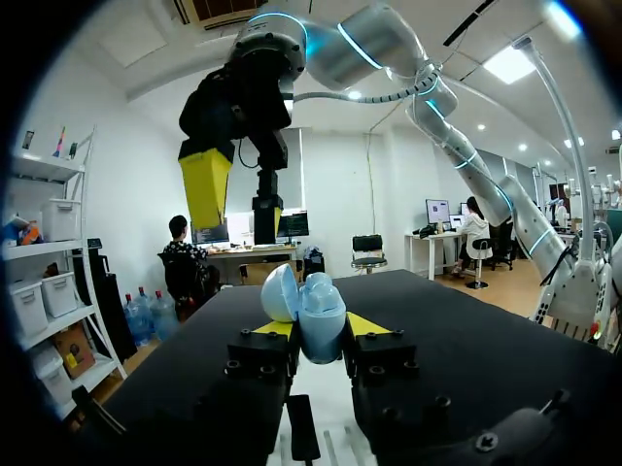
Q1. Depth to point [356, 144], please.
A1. The depth is 2.95 m.

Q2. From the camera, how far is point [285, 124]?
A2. The camera is 0.17 m from point [285, 124].

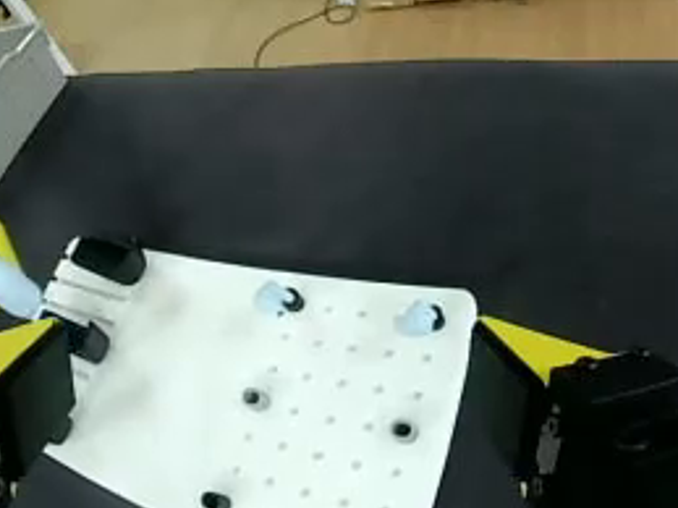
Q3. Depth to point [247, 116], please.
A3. The depth is 0.42 m.

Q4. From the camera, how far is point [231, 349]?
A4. The camera is 0.31 m from point [231, 349].

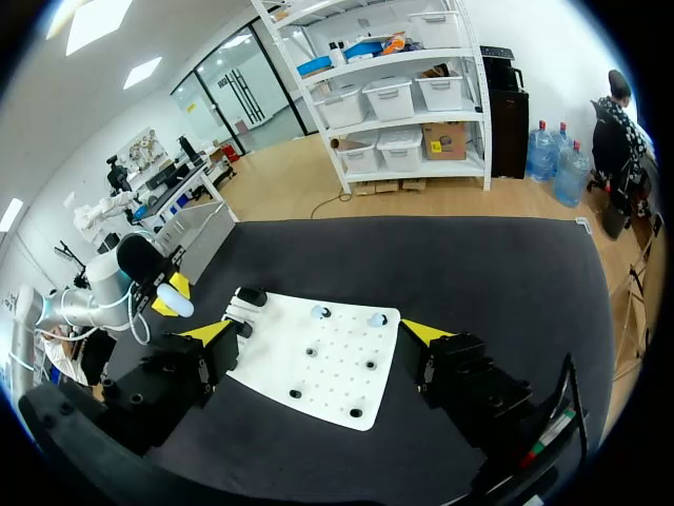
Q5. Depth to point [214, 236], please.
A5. The depth is 0.54 m.

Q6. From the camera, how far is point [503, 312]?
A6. The camera is 0.20 m from point [503, 312].

